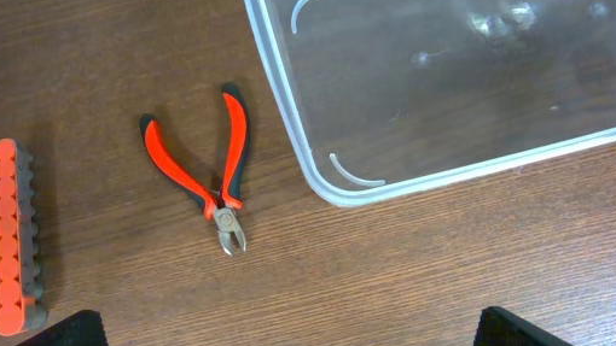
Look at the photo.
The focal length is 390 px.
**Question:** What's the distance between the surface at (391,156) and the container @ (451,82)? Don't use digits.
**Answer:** six centimetres

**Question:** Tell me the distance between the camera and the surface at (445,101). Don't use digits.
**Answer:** twenty-six centimetres

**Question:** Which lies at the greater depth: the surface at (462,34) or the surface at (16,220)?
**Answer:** the surface at (462,34)

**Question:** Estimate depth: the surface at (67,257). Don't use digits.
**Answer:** twenty-five centimetres

